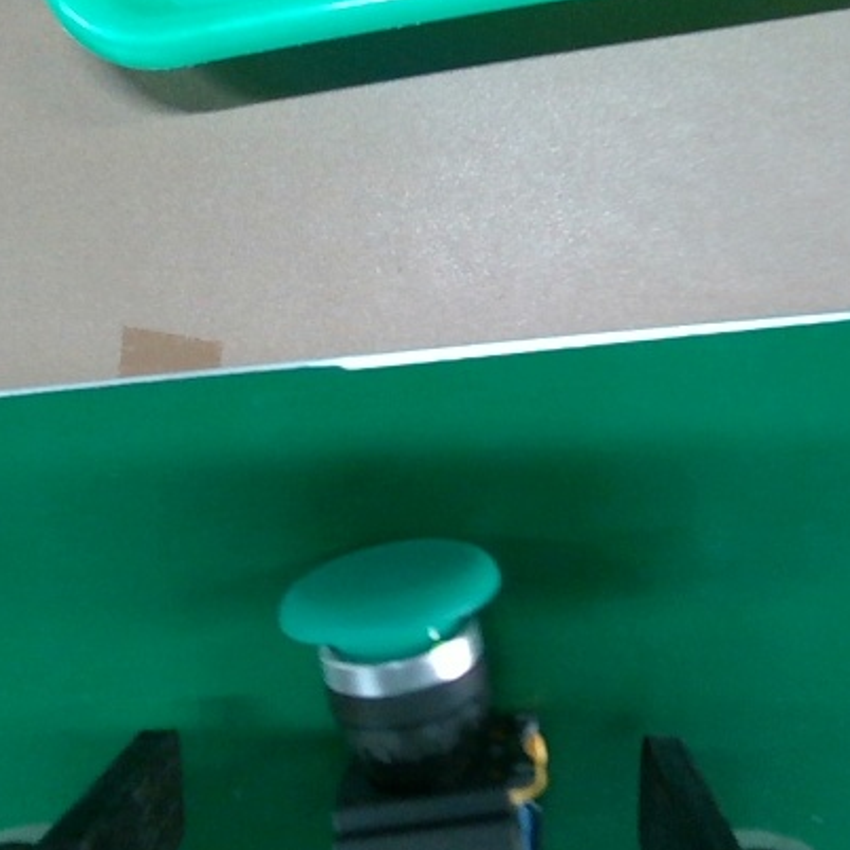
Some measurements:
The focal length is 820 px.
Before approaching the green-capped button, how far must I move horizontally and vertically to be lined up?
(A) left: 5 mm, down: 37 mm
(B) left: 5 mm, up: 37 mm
(B) left: 5 mm, up: 37 mm
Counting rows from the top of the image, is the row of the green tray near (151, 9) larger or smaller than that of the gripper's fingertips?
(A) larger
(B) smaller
(B) smaller
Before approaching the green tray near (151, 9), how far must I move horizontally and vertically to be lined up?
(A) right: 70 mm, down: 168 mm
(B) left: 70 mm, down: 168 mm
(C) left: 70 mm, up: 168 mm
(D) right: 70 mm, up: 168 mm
(C) left: 70 mm, up: 168 mm
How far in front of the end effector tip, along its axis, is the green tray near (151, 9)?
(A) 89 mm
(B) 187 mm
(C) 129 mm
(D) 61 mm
(D) 61 mm
